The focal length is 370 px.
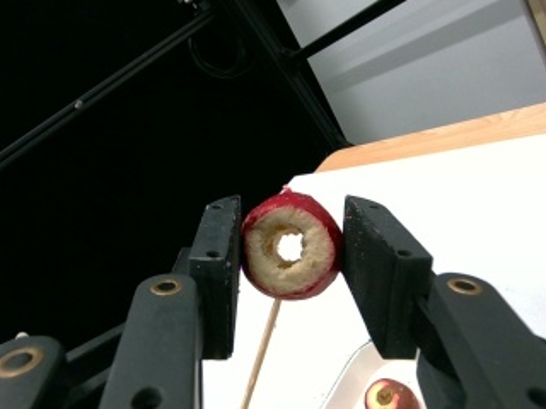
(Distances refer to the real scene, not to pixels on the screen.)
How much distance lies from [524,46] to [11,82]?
1.644 metres

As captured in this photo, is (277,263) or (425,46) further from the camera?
(425,46)

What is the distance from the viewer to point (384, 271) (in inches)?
2.96

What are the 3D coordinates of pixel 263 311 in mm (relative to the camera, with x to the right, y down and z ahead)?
(-10, 113, 393)

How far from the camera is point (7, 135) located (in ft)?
3.492

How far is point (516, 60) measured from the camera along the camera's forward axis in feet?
4.272

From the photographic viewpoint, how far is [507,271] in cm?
25.5

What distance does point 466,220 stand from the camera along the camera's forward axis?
0.317 meters

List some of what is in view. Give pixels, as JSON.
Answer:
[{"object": "skewer", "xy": [261, 351]}, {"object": "red cored fruit", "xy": [292, 247]}]

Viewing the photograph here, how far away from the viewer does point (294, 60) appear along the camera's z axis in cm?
149.3

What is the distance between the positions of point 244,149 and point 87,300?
806 millimetres

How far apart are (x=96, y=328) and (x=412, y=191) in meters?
1.165

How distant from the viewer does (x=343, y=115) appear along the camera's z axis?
185.1 centimetres

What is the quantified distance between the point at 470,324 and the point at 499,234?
26.6 cm

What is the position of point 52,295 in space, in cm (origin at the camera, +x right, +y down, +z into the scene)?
(-70.0, 28.9, 114.5)

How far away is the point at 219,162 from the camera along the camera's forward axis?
4.798 ft

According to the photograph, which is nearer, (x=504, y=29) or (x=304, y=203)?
(x=304, y=203)

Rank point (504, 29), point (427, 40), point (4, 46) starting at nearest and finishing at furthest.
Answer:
1. point (4, 46)
2. point (504, 29)
3. point (427, 40)
